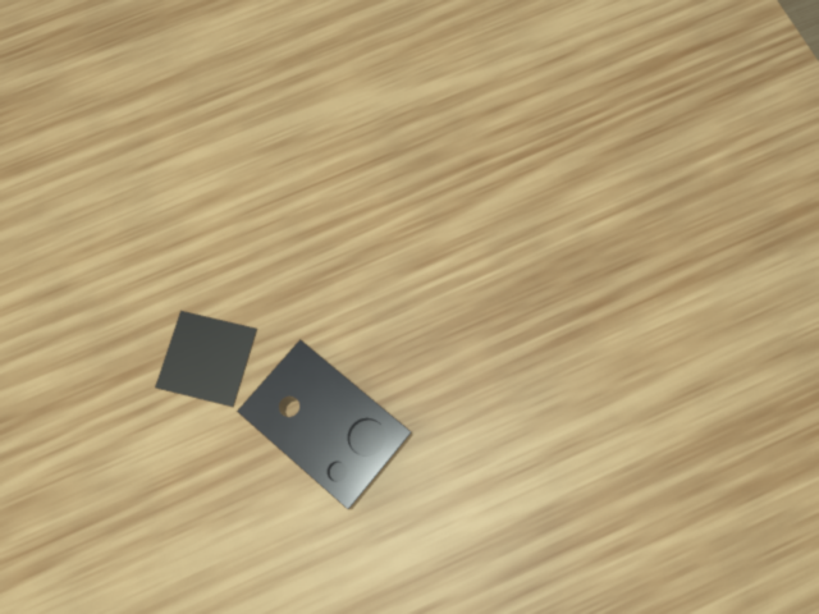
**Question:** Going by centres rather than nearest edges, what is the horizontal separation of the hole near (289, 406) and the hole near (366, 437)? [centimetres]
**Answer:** 5

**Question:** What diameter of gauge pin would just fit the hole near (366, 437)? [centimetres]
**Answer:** 2

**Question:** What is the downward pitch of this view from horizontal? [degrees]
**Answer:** 75

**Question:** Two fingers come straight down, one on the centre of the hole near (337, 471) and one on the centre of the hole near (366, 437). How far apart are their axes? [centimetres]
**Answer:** 3

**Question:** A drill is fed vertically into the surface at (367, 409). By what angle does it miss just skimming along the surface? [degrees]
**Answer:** 90

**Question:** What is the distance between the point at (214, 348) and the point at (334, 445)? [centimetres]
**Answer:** 11

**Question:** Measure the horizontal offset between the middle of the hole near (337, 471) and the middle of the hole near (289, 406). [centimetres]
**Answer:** 5

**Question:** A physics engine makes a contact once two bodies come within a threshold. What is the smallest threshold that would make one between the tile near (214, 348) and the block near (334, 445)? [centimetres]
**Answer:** 1

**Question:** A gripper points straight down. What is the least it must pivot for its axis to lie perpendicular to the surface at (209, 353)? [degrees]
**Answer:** 0

